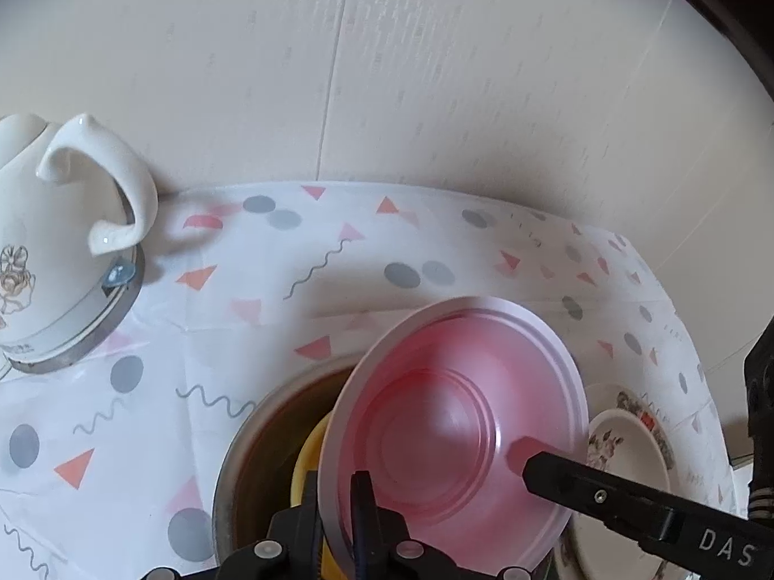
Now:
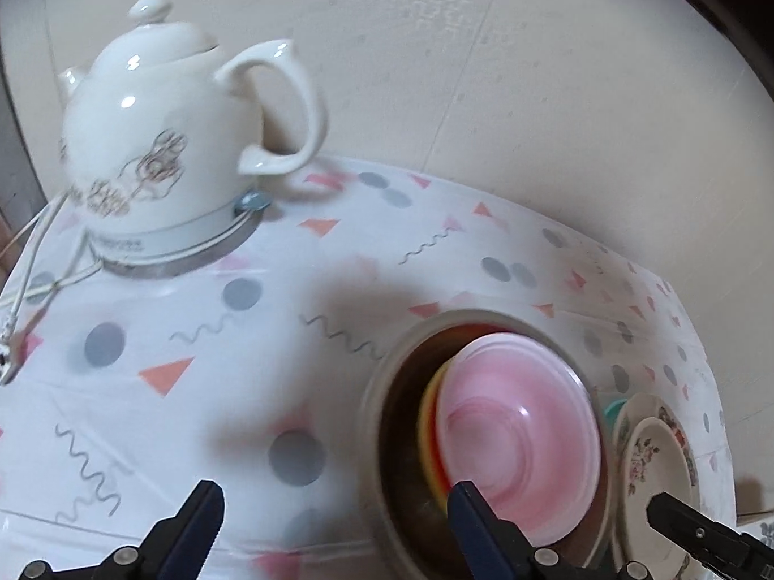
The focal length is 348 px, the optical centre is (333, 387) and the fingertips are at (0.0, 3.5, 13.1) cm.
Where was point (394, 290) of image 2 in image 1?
[279, 332]
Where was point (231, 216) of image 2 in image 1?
[103, 296]
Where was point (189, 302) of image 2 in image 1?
[83, 392]
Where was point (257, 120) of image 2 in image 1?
[104, 190]
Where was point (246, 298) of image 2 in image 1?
[131, 378]
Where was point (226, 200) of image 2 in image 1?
[90, 285]
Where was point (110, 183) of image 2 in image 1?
out of view
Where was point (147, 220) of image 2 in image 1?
[25, 326]
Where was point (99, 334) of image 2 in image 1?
[18, 436]
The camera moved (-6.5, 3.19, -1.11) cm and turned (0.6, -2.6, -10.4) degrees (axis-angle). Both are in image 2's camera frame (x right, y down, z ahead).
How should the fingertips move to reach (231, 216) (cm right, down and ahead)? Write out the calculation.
Match in image 1: (103, 296)
Lens distortion: too large to triangulate
Depth by eye ≈ 21.6 cm
Right of the camera ≈ -7.2 cm
Down from the camera ≈ -12.1 cm
Offset = (right, down, depth) − fingertips = (-7.2, -12.1, 21.6) − (0.0, 3.5, 13.1) = (-7.2, -15.6, 8.5) cm
Would closing now pinch that exact spot? no
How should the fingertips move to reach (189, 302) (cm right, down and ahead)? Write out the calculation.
Match in image 1: (83, 392)
Lens distortion: too large to triangulate
Depth by eye ≈ 21.4 cm
Right of the camera ≈ -9.6 cm
Down from the camera ≈ -5.7 cm
Offset = (right, down, depth) − fingertips = (-9.6, -5.7, 21.4) − (0.0, 3.5, 13.1) = (-9.6, -9.2, 8.3) cm
Would closing now pinch that exact spot? no
